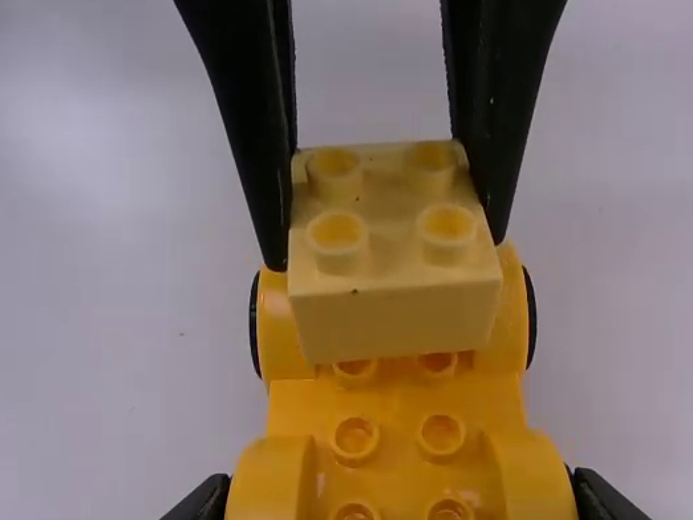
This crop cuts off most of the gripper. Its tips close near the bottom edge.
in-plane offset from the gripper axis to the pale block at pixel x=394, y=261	Left 2 mm, then up 44 mm.
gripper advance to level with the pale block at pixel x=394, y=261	8 mm.
